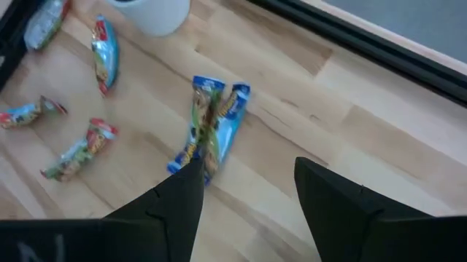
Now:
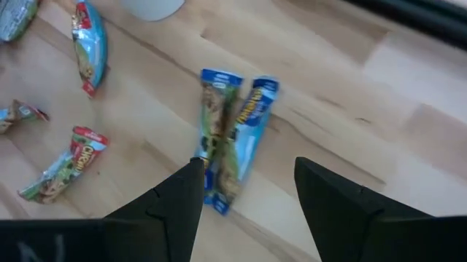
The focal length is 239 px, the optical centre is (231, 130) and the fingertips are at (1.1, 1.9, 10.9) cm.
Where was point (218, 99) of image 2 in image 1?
[205, 99]
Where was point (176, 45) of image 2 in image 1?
[175, 57]
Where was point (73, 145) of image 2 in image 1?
[89, 133]
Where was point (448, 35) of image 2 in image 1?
[373, 56]
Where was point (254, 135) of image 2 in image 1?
[232, 127]
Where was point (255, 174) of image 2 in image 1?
[231, 156]
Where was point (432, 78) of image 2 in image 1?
[363, 87]
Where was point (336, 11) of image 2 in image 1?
[296, 34]
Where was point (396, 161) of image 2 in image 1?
[338, 148]
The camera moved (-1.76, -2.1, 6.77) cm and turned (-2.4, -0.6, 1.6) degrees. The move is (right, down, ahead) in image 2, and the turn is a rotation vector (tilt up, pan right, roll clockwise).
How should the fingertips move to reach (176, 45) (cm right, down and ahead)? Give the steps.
In image 1: (175, 57)
Lens distortion: small
Without the rotation = (175, 57) rotated by (2.4, 0.6, -1.6) degrees = (175, 48)
Parallax in y = 48 - 45 = 3 px, too small to triangulate
Estimated depth ≈ 27.2 cm
Right of the camera = (x - centre x) * depth / focal length = (176 - 231) * 27.2 / 239 = -6.3 cm
Down from the camera = (y - centre y) * depth / focal length = (45 - 130) * 27.2 / 239 = -9.7 cm
From the fingertips = (right, down, depth) - fingertips = (-6.3, -9.7, 27.2) - (1.1, 1.9, 10.9) = (-7.4, -11.6, 16.3) cm
Between the fingers? no
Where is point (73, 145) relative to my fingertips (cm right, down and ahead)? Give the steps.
In image 1: (89, 133)
Lens distortion: small
Without the rotation = (89, 133) rotated by (2.4, 0.6, -1.6) degrees = (92, 127)
Parallax in x = 92 - 73 = 19 px
Pixels from centre = 92 - 231 = -139 px
Depth = (focal length * move right - pixels from centre * move ahead) / parallax = (239 * (-1.76) - (-139) * 6.77) / 19 = (-420.64 - (-941.03)) / 19 = 520.39 / 19 = 27.4 cm
Right of the camera ≈ -18.4 cm
Down from the camera ≈ 1.7 cm
From the fingertips = (right, down, depth) - fingertips = (-18.4, 1.7, 27.4) - (1.1, 1.9, 10.9) = (-19.5, -0.2, 16.5) cm
Between the fingers? no
